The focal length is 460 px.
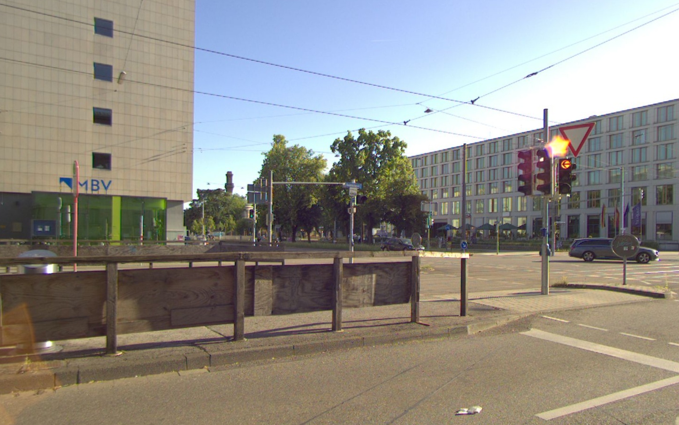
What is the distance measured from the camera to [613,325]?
757 centimetres

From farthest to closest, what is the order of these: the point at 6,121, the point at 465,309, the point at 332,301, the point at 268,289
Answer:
the point at 6,121, the point at 465,309, the point at 332,301, the point at 268,289

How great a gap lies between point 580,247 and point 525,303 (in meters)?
23.7

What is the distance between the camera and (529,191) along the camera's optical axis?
11414mm

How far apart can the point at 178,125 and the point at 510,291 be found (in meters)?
33.9

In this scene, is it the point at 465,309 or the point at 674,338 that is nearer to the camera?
the point at 674,338

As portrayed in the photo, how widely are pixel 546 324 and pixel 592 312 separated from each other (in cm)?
172

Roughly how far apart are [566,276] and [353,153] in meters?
58.4

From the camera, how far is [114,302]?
504cm

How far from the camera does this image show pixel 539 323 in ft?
25.2

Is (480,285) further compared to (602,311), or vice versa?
(480,285)

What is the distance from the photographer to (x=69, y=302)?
15.8ft

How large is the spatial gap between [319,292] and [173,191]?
1371 inches

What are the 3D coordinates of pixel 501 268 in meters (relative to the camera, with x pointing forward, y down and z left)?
(19.50, 2.26, -6.80)

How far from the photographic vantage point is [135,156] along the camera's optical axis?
1455 inches

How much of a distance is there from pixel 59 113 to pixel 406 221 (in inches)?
1574

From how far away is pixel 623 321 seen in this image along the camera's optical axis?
8058 millimetres

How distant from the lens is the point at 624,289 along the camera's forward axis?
11.9 meters

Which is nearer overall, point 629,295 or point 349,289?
point 349,289

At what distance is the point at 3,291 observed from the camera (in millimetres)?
4518

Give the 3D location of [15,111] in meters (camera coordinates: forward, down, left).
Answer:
(33.02, -6.86, 23.03)

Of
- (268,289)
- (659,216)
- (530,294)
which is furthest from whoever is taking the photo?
(659,216)

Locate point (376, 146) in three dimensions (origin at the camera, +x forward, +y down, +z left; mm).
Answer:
(66439, -8932, -5220)
